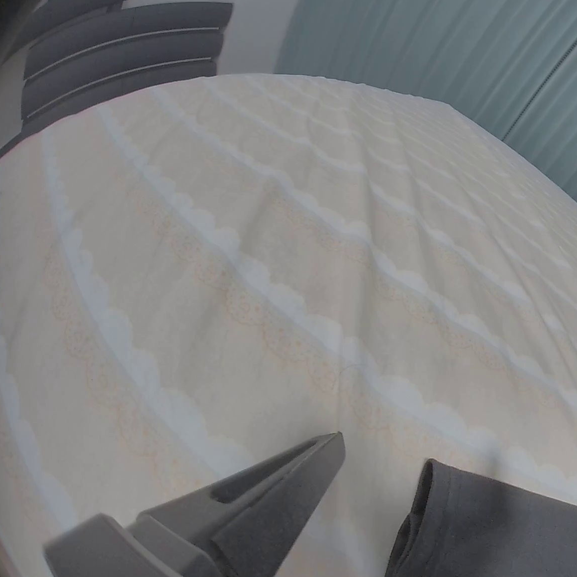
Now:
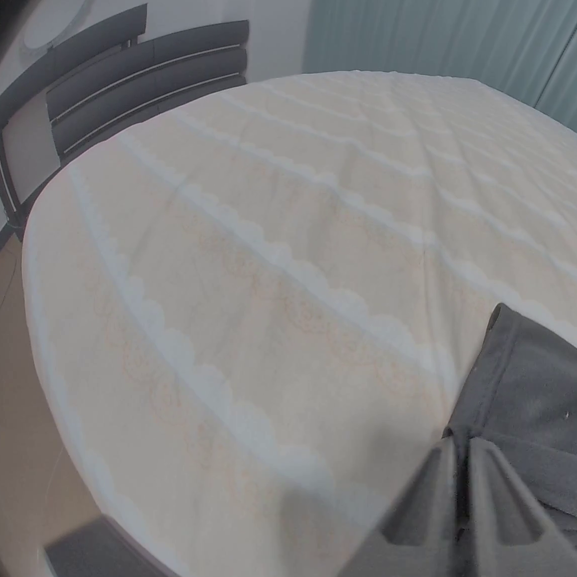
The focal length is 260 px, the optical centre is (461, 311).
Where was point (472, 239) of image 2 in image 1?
[409, 338]
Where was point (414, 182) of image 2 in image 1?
[344, 246]
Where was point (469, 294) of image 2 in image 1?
[398, 432]
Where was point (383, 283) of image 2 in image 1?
[281, 428]
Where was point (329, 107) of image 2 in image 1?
[269, 120]
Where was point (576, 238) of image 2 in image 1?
[537, 318]
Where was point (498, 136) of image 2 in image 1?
[461, 176]
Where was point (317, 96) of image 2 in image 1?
[262, 104]
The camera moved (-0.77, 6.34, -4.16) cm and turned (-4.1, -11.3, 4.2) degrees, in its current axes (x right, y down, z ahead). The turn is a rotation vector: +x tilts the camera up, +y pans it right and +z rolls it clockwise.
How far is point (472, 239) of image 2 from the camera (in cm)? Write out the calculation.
Same point in image 1: (409, 338)
Lens distortion: small
Without the rotation = (409, 338) rotated by (4.1, 11.3, -4.2) degrees = (462, 321)
Disparity in y = 321 - 239 = 82 px
Pixels from centre = 321 - 311 = 10 px
Depth = (focal length * move down - pixels from centre * move ahead) / disparity = (260 * 6.34 - 10 * (-4.16)) / 82 = (1648.4 - (-41.6)) / 82 = 1690 / 82 = 20.6 cm
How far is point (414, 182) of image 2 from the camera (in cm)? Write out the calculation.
Same point in image 1: (344, 246)
Lens distortion: too large to triangulate
Estimated depth ≈ 21.8 cm
